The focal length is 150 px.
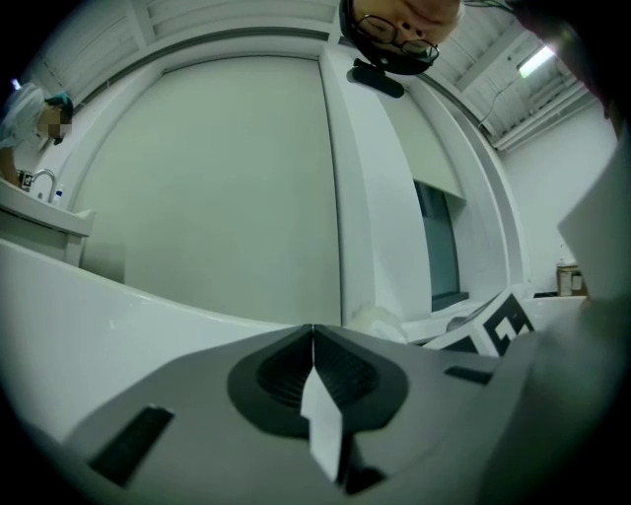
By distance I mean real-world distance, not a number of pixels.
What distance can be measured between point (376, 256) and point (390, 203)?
0.557 ft

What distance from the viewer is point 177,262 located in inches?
15.04

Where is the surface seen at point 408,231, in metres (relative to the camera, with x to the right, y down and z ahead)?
(0.268, -0.063, 0.385)

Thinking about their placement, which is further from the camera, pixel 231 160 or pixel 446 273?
pixel 446 273

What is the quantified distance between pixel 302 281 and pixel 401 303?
0.981 ft

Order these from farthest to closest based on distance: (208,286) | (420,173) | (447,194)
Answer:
(447,194)
(420,173)
(208,286)

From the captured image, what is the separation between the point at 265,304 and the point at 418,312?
0.450m

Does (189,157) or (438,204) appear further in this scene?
(438,204)

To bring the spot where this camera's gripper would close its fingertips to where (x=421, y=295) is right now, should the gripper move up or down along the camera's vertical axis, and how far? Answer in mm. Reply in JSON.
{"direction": "down", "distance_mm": 67}

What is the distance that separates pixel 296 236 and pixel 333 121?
625 mm

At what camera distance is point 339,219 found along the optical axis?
1.766 feet

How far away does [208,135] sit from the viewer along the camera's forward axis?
473 mm

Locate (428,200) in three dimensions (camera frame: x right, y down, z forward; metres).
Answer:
(0.997, -0.464, 1.091)

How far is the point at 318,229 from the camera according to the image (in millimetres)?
518

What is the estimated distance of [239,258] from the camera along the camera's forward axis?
1.437 ft

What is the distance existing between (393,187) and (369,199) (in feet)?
0.371

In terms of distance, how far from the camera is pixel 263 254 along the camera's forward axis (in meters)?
0.459

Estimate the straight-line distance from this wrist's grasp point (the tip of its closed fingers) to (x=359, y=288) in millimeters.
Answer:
317

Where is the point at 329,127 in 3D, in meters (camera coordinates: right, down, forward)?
(0.075, -0.657, 0.642)

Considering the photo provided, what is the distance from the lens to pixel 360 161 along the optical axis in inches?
15.63

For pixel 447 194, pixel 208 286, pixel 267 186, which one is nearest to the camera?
pixel 208 286

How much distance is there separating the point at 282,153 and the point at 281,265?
459 millimetres

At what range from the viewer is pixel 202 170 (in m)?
0.445

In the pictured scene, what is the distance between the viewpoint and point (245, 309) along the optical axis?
1.374ft

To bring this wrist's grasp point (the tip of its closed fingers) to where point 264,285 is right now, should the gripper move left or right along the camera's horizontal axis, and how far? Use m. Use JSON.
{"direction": "left", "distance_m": 0.166}

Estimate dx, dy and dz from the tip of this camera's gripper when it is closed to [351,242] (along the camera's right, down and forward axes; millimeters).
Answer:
(106, -88, 353)

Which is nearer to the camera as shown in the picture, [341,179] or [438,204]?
[341,179]
